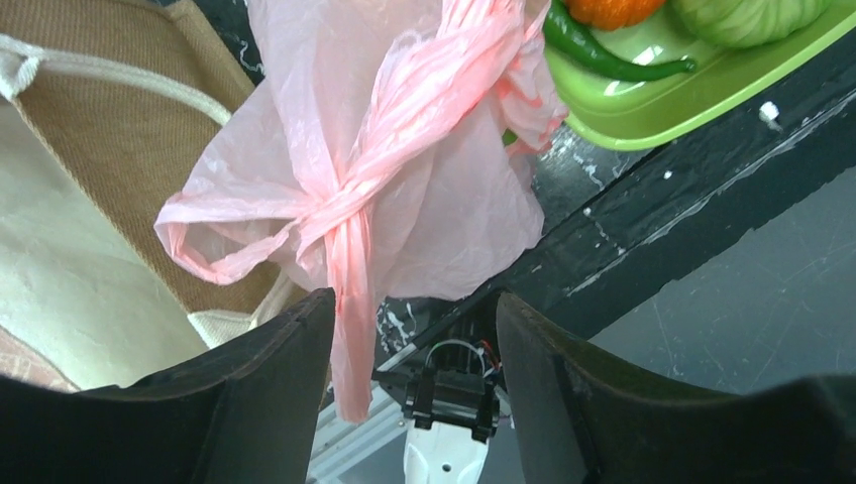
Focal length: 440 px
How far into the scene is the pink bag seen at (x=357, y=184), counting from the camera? 16.5 centimetres, roughly.
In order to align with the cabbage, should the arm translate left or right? Confirmed: right.
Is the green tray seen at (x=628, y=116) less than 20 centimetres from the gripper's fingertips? no
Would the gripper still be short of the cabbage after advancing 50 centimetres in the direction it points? no
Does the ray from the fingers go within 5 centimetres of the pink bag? yes
